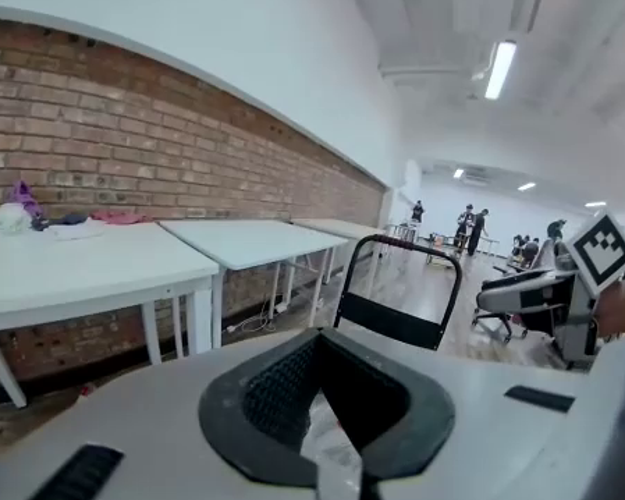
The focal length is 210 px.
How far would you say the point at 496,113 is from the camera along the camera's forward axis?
8.095 ft

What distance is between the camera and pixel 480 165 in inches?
111.48

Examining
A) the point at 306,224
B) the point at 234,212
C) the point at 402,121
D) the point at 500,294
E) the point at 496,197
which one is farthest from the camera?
the point at 496,197

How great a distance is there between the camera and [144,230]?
623mm

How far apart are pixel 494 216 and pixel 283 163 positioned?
5.477 metres

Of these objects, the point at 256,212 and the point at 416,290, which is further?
the point at 416,290

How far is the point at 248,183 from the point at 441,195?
502.4cm

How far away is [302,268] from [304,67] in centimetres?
132.3

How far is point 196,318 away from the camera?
1.643ft

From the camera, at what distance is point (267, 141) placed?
121.9 cm

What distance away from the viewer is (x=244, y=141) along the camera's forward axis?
1079 mm

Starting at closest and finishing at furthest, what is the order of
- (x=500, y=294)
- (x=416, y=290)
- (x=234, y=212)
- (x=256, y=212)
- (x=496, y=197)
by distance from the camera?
(x=500, y=294)
(x=234, y=212)
(x=256, y=212)
(x=416, y=290)
(x=496, y=197)

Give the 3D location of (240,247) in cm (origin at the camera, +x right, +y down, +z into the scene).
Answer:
(-25.1, -0.7, 70.9)

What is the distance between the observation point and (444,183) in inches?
177.30

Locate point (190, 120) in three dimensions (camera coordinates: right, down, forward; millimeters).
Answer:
(-574, -590, 787)

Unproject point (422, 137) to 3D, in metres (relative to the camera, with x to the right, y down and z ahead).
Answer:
(2.059, -2.070, 3.307)

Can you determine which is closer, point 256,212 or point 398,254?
point 256,212

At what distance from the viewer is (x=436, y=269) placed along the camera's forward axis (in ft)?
12.523

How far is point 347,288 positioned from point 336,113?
140.8 centimetres

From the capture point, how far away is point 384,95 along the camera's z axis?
2.336 metres

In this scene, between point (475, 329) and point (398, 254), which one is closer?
point (475, 329)

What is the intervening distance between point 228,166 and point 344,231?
2.912 feet

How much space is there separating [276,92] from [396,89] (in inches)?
113.43
